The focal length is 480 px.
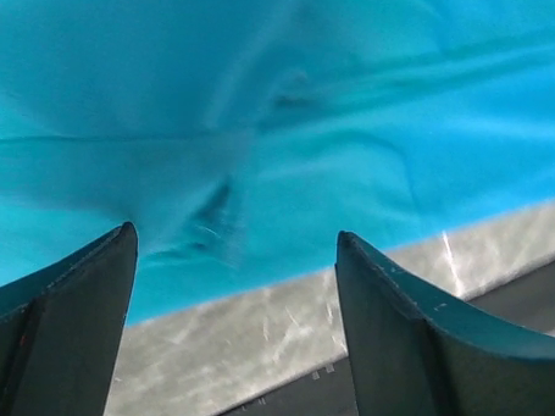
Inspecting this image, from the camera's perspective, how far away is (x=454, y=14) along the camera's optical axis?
0.620 feet

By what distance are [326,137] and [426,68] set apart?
50 mm

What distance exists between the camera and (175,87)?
16.2 cm

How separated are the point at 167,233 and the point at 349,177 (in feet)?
0.283

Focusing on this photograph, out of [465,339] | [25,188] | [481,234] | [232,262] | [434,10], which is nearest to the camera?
[465,339]

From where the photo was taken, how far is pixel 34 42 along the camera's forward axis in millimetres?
136

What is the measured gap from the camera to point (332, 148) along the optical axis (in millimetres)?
207

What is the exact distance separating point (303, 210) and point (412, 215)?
0.066 metres

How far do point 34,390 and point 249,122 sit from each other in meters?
0.123

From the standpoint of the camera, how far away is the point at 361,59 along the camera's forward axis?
0.184 m

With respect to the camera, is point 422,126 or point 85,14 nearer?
point 85,14

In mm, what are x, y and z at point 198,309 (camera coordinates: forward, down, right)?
(250, 52, -41)

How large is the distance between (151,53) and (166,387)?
0.204 m

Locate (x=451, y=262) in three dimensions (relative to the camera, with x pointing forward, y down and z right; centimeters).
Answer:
(31.8, 3.5, 11.3)

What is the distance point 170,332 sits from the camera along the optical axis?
0.253m

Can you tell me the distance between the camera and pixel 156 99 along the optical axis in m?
0.162

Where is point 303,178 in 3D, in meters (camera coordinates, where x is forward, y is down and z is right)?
(0.213, -0.013, 0.011)

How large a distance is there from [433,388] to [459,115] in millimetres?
176

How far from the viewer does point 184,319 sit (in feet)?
0.820

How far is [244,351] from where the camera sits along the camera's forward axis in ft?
0.950

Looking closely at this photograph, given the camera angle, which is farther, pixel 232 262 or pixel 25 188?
pixel 232 262

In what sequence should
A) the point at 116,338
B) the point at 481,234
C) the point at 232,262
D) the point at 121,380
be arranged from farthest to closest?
the point at 481,234
the point at 121,380
the point at 232,262
the point at 116,338
